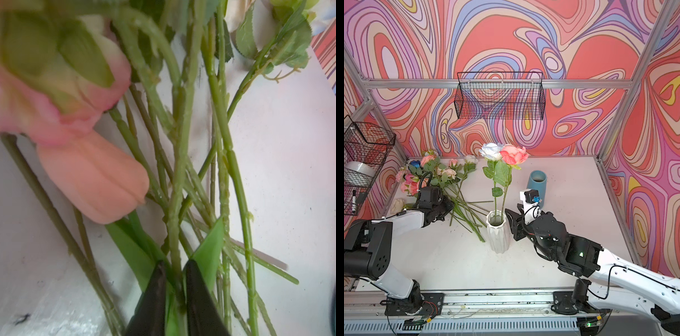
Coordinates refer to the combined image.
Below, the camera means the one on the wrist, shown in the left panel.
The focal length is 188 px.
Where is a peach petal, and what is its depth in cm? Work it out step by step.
Pixel: (94, 179)
Opposite edges: (67, 143), (132, 210)
Size in the image = √((132 - 67)² + (210 - 143)²) = 93 px
Real size ≈ 3.6 cm
Distance = focal length × real size / size in the image = 188 × 3.6 / 93 = 7.3 cm
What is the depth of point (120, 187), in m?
0.079
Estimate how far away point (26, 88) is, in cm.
5.6
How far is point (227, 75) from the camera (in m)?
0.181
